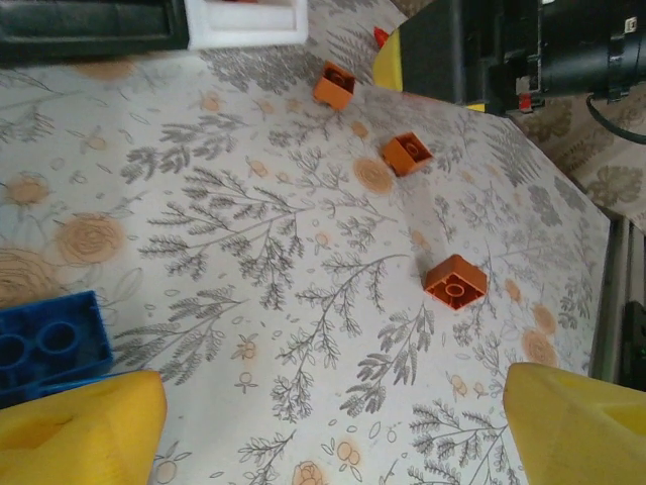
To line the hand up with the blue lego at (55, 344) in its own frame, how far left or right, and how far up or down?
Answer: left: 0.108 meters, then down: 0.030 meters
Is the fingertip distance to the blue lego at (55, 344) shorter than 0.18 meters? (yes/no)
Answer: yes
